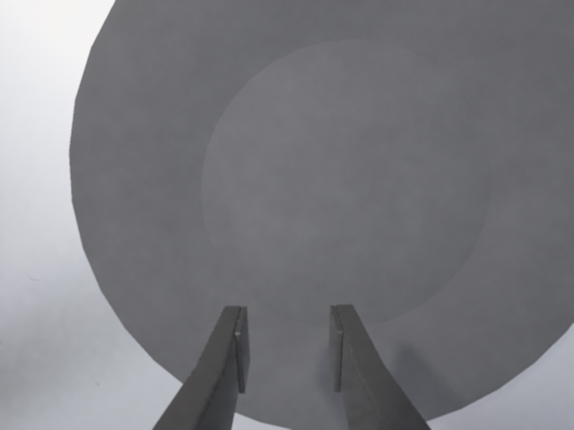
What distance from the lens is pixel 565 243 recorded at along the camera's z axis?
0.140 meters

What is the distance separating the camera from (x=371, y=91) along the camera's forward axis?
135 millimetres

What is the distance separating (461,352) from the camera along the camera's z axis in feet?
0.504

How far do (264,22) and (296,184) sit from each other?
76mm

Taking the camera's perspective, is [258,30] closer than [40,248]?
Yes

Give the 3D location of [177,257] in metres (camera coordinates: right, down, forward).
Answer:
(-0.058, 0.023, 0.147)

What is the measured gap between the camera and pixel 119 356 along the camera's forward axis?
0.556 feet

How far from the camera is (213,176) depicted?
144 mm

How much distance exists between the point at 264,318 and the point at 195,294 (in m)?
0.041

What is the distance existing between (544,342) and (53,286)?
273 mm

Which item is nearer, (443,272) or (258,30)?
(258,30)

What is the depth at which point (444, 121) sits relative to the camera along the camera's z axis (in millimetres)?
138

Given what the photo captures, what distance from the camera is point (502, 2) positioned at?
0.119 m

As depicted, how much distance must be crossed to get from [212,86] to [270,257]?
9.2 centimetres

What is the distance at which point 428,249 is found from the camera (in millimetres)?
151

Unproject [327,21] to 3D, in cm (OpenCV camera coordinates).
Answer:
(1.9, -8.9, 12.7)
